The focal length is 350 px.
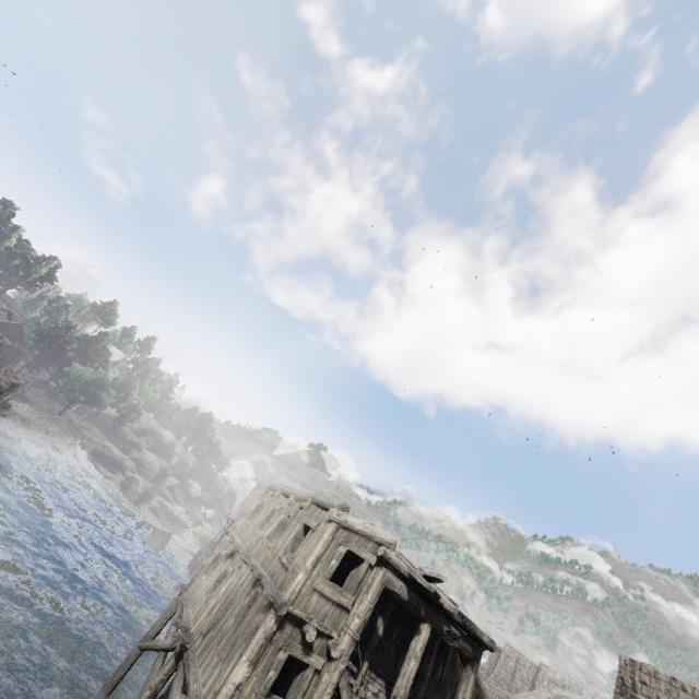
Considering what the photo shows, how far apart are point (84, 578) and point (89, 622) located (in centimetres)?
525

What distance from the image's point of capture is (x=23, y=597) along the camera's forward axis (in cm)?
1708

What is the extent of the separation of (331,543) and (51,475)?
41.6m

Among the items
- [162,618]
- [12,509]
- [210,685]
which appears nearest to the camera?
[210,685]

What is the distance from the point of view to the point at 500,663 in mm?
41062

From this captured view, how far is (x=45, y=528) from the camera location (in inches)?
1009

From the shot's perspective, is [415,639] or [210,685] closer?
[210,685]

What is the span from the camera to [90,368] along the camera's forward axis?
2532 inches

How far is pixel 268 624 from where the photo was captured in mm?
9070

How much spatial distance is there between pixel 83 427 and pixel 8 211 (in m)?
51.1

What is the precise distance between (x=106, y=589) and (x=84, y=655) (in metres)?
8.61

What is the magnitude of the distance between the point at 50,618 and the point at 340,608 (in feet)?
55.3

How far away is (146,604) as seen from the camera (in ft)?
82.7

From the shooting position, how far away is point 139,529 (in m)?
41.0

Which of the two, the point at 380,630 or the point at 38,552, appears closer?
the point at 380,630

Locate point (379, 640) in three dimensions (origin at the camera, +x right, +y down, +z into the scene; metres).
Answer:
(1.03, 10.03, 12.04)

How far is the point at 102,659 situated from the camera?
16.5 meters

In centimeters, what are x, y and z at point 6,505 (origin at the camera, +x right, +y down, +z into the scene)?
(-2397, 1086, 2439)

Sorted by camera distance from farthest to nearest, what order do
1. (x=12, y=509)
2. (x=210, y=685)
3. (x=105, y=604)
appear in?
(x=12, y=509)
(x=105, y=604)
(x=210, y=685)

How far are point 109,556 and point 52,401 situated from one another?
5923 cm

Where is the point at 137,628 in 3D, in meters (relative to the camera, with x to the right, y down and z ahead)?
(-12.97, 17.04, 21.34)

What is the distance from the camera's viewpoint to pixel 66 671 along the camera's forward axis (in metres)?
14.5

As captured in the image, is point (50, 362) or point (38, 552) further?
point (50, 362)
